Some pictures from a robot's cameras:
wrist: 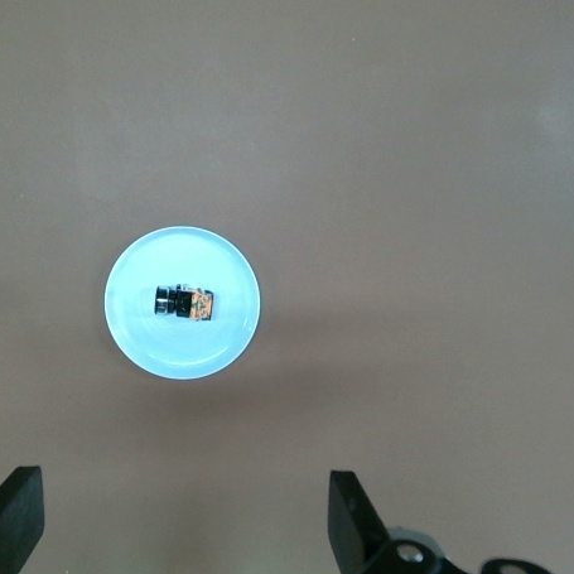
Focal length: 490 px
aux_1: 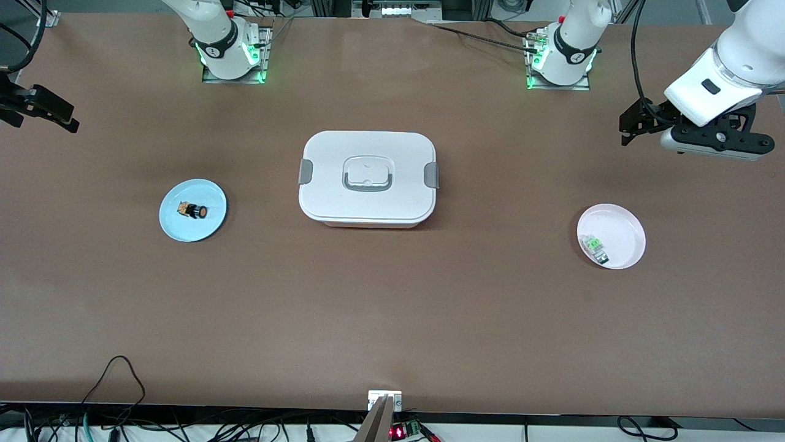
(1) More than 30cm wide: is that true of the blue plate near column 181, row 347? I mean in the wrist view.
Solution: Nope
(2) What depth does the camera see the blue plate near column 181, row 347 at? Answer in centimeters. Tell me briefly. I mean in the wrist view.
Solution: 60.5cm from the camera.
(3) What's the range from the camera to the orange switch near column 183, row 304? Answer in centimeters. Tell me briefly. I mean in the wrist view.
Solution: 57.2cm.
